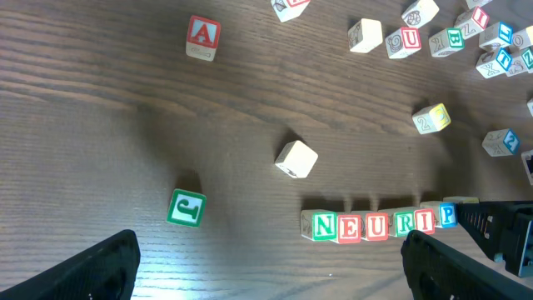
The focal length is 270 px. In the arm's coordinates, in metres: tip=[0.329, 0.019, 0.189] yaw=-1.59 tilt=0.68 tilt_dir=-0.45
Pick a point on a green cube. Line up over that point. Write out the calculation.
Green cube: pixel (187, 203)
Where the gripper would land: (204, 208)
Offset right in the picture ~ -0.019 m
Offset up in the picture ~ 0.007 m
Picture right, in the arm's axes = (cos(yaw), sin(yaw)) = (cos(-1.59), sin(-1.59)) = (-0.019, -1.000)
Picture up, in the arm's axes = (-sin(yaw), cos(yaw)) = (1.000, -0.019)
Move = offset right * picture right + offset up * picture up = -0.019 * (-0.019, -1.000) + 0.007 * (1.000, -0.019) = (0.007, 0.019) m
Goal = tip + move = (0.329, 0.019) + (0.007, 0.019) = (0.336, 0.038) m
Length of the move = sqrt(0.007**2 + 0.019**2) = 0.02025 m
Lined up to begin with (within 0.02 m)? 0.02025 >= 0.02, so no
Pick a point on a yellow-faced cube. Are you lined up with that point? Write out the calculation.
Yellow-faced cube: pixel (431, 119)
Where the gripper would land: (204, 208)
Offset right in the picture ~ 0.285 m
Offset up in the picture ~ 0.115 m
Picture right, in the arm's axes = (cos(yaw), sin(yaw)) = (cos(-1.59), sin(-1.59)) = (-0.019, -1.000)
Picture up, in the arm's axes = (-sin(yaw), cos(yaw)) = (1.000, -0.019)
Move = offset right * picture right + offset up * picture up = 0.285 * (-0.019, -1.000) + 0.115 * (1.000, -0.019) = (0.110, -0.287) m
Goal = tip + move = (0.329, 0.019) + (0.110, -0.287) = (0.439, -0.268) m
Length of the move = sqrt(0.110**2 + (-0.287)**2) = 0.307 m
Lined up (within 0.02 m)? 0.307 >= 0.02, so no
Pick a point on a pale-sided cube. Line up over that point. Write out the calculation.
Pale-sided cube: pixel (365, 33)
Where the gripper would land: (204, 208)
Offset right in the picture ~ 0.180 m
Offset up in the picture ~ 0.213 m
Picture right, in the arm's axes = (cos(yaw), sin(yaw)) = (cos(-1.59), sin(-1.59)) = (-0.019, -1.000)
Picture up, in the arm's axes = (-sin(yaw), cos(yaw)) = (1.000, -0.019)
Move = offset right * picture right + offset up * picture up = 0.180 * (-0.019, -1.000) + 0.213 * (1.000, -0.019) = (0.210, -0.184) m
Goal = tip + move = (0.329, 0.019) + (0.210, -0.184) = (0.539, -0.165) m
Length of the move = sqrt(0.210**2 + (-0.184)**2) = 0.279 m
Lined up to begin with (within 0.02 m)? 0.279 >= 0.02, so no
